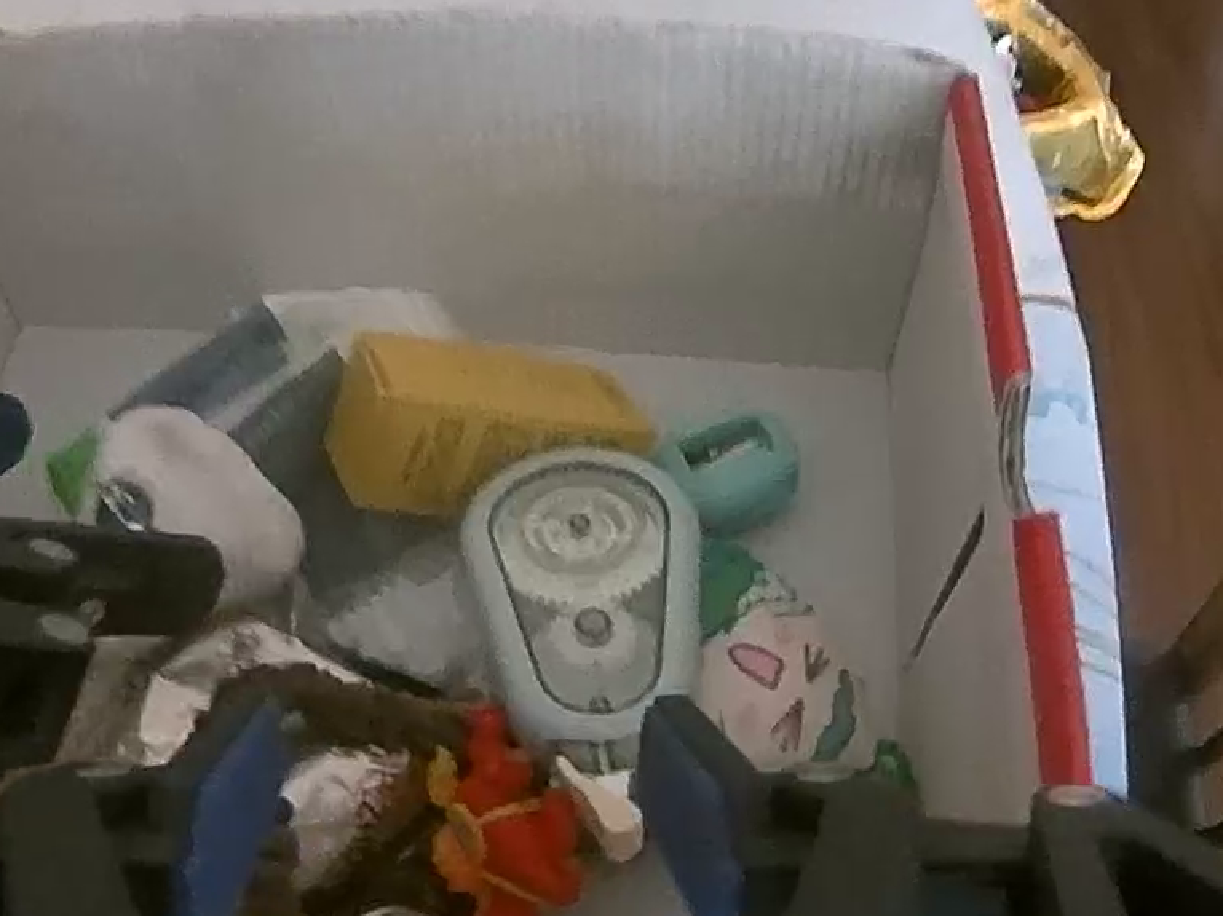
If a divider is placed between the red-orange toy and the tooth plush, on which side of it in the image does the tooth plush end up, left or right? Left
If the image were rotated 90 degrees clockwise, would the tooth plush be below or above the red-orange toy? Above
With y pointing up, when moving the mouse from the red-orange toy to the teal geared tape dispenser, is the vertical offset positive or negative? Positive
